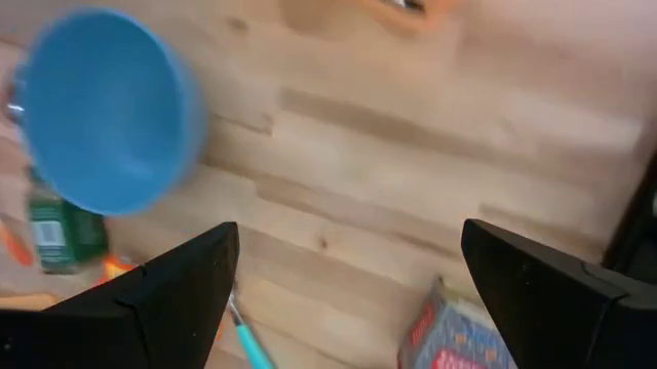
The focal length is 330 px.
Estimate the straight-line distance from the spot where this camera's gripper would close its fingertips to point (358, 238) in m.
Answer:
0.183

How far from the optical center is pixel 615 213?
24.4 cm

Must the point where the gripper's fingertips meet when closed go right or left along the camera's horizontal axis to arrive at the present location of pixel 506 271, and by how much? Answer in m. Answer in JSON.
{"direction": "right", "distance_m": 0.036}

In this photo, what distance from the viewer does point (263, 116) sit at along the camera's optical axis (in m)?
0.292

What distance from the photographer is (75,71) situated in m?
0.275

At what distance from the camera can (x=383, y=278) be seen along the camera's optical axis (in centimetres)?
29.0

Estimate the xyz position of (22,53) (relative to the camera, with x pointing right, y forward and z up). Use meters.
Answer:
(-0.310, 0.337, 0.131)

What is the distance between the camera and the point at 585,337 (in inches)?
2.53

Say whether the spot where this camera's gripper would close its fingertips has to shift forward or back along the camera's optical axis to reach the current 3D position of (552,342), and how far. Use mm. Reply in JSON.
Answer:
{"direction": "back", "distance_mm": 37}

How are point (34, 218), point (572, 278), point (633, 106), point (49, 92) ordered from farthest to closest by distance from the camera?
point (34, 218) → point (49, 92) → point (633, 106) → point (572, 278)

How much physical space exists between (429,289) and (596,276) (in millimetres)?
228

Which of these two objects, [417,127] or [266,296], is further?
[266,296]

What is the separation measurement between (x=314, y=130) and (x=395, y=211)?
0.315 feet

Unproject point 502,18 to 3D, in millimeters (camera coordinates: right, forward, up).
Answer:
(128, 242, 119)

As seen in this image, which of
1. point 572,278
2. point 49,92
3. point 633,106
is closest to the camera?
point 572,278

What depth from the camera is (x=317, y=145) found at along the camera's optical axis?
0.935ft

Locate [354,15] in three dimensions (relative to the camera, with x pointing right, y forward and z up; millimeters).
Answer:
(22, 263, 132)

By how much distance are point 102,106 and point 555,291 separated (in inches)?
13.90

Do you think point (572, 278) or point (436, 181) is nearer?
point (572, 278)

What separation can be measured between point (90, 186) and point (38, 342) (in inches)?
11.26

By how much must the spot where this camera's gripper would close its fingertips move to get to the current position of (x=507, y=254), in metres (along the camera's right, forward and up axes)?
(0.036, -0.024, 0.000)

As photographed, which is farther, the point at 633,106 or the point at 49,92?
the point at 49,92

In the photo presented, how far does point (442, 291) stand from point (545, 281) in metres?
0.203

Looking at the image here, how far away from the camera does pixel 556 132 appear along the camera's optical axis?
0.804ft

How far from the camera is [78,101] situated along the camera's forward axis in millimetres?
287

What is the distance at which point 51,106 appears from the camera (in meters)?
0.273

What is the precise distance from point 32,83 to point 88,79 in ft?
0.124
